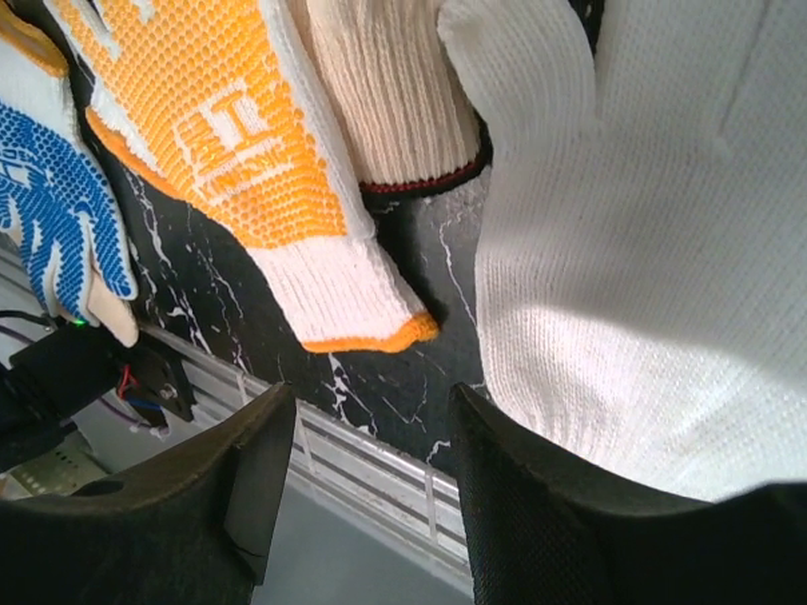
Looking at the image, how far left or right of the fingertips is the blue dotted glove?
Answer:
left: 20.2 centimeters
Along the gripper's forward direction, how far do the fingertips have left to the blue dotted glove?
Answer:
about 18.8 centimeters
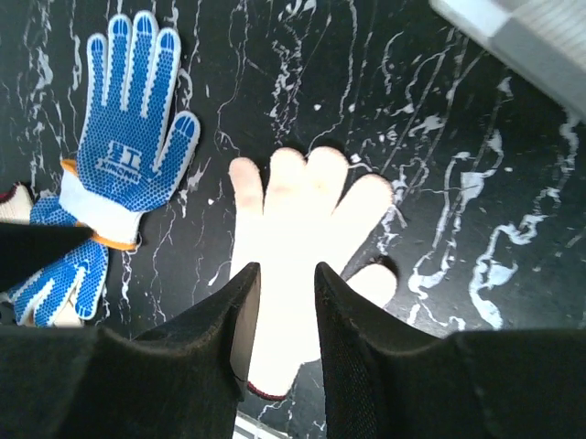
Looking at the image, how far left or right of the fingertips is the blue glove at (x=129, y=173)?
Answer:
left: 15.8 centimeters
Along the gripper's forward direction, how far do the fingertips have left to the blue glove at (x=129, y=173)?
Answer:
about 18.2 centimeters
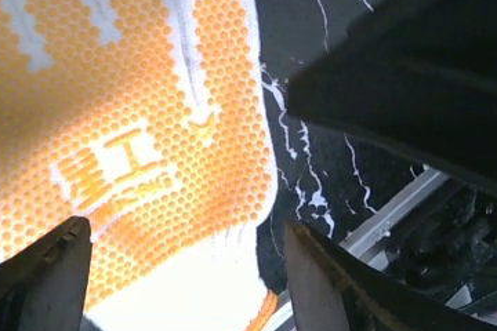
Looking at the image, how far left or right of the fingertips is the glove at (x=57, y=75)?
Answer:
left: 4.6 centimeters
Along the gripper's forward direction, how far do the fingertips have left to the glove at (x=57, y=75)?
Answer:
about 6.3 centimeters
